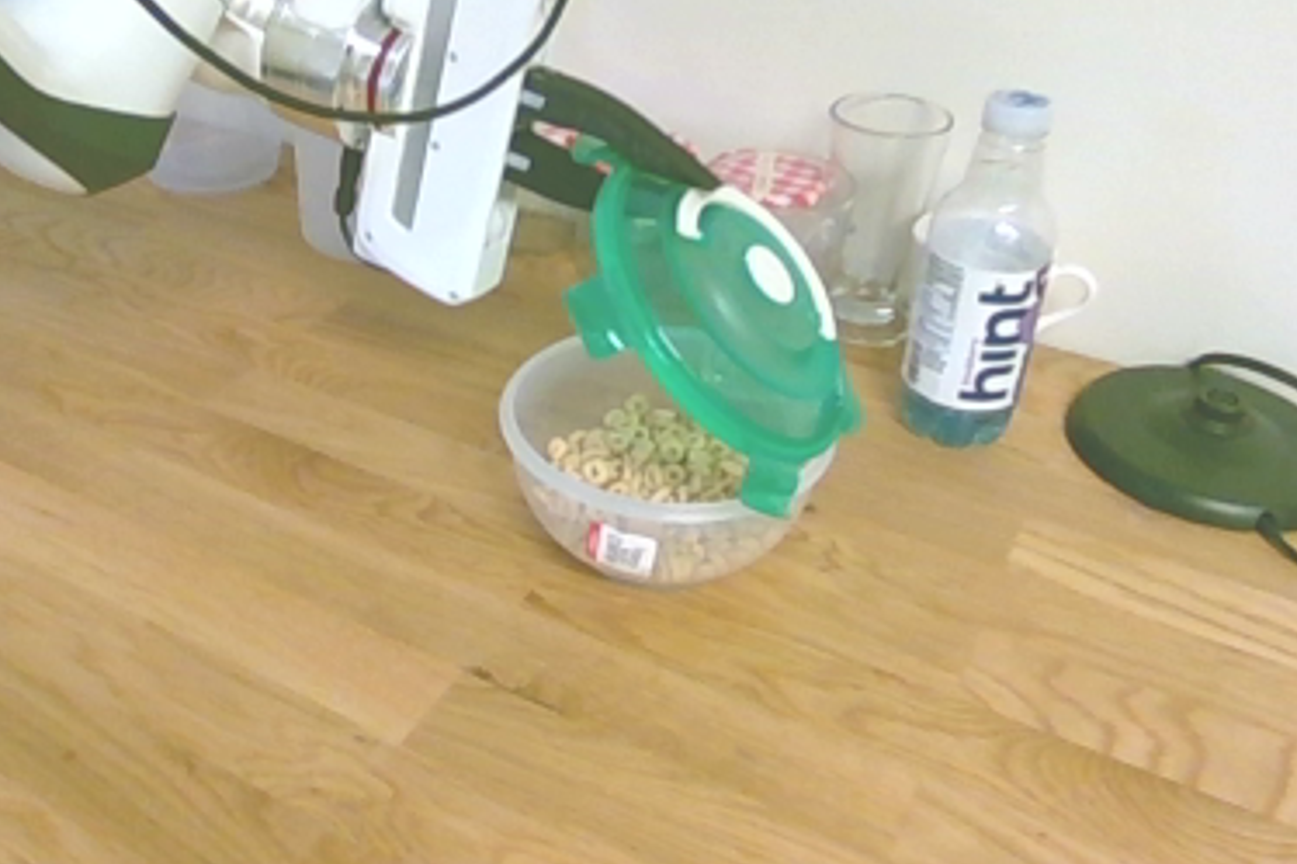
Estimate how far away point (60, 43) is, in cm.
57.6
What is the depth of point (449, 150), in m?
0.652
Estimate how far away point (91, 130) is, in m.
0.584
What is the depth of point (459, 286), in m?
0.675
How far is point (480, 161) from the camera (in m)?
0.645
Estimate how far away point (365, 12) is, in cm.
63.9
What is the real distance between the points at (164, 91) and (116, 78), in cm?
2.7
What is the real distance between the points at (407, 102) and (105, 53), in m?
0.147
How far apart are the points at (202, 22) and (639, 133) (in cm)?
20.5
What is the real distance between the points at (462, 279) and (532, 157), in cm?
7.4
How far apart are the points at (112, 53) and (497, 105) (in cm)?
17.4
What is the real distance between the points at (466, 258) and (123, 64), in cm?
18.7
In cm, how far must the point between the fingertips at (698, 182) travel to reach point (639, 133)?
3.5
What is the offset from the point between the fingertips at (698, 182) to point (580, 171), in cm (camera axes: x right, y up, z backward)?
-5.2, 0.6, -1.5
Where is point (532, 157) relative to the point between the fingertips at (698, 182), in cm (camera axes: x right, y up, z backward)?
-7.4, 1.4, -2.6
